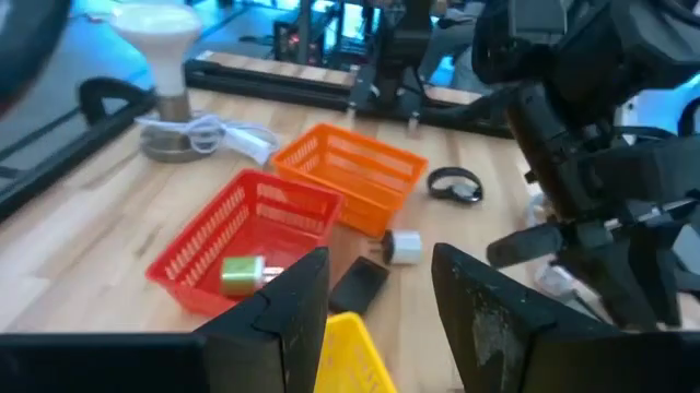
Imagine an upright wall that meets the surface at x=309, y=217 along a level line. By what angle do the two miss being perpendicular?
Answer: Roughly 81 deg.
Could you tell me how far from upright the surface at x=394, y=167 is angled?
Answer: Roughly 11 deg.
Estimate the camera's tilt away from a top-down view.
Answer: Roughly 50 deg.
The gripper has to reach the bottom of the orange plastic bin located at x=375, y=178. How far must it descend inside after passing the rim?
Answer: Roughly 5.3 centimetres.
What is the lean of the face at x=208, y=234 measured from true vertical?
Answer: Roughly 9 deg.
